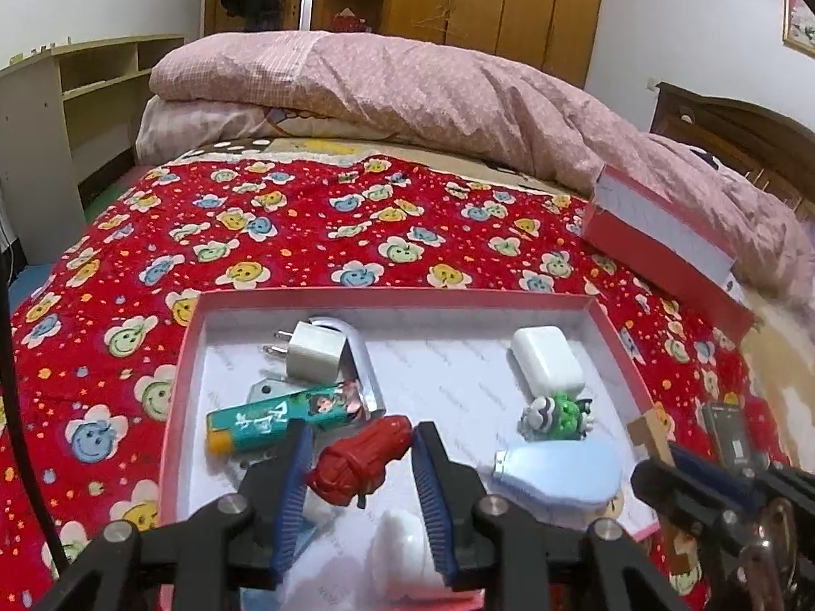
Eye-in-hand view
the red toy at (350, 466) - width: 1.8 centimeters.
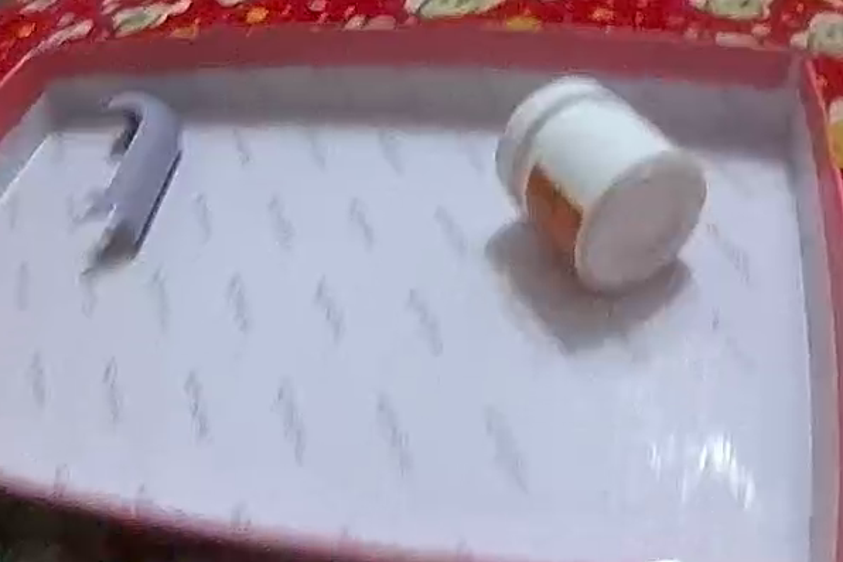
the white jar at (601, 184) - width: 5.7 centimeters.
